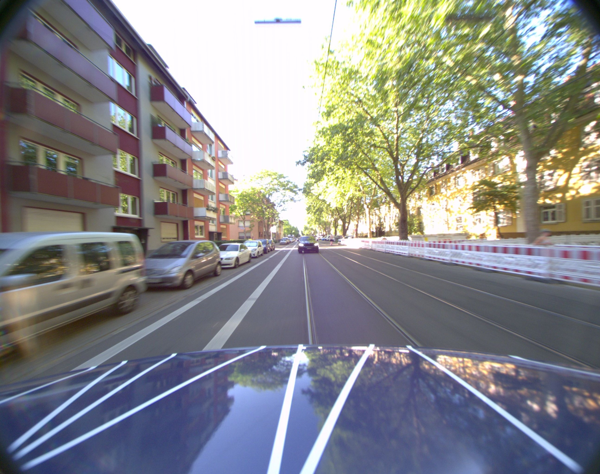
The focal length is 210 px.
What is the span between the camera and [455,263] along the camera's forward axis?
10.2 m

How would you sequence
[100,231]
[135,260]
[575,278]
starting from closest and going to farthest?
[135,260] < [575,278] < [100,231]

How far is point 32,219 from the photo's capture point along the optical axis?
8.65 meters

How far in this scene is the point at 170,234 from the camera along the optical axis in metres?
17.6

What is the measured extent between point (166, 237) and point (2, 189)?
9781 mm

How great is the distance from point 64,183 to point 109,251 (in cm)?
784

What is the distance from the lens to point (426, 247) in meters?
12.7

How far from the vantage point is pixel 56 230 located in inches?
373

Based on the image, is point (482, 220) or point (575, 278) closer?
point (575, 278)

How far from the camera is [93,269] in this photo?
3834 millimetres

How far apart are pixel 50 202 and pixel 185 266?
7.28 metres

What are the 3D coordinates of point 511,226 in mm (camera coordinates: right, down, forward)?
(22348, -1319, 22392)

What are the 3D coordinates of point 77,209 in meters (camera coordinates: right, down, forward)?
(-10.91, -1.46, 10.27)

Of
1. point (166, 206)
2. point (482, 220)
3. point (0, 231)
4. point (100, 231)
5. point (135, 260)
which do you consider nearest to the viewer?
point (135, 260)

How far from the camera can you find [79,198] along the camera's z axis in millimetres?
9300

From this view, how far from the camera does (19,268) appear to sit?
2870 millimetres

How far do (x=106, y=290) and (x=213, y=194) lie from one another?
20.0 meters

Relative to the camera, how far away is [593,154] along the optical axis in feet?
52.2

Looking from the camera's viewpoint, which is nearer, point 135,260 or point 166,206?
point 135,260

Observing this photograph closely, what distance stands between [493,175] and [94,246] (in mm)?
33805

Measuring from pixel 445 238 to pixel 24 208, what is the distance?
23136mm

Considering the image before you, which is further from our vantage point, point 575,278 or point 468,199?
point 468,199

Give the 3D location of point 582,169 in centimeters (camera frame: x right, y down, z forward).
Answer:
(2210, -545, 1656)
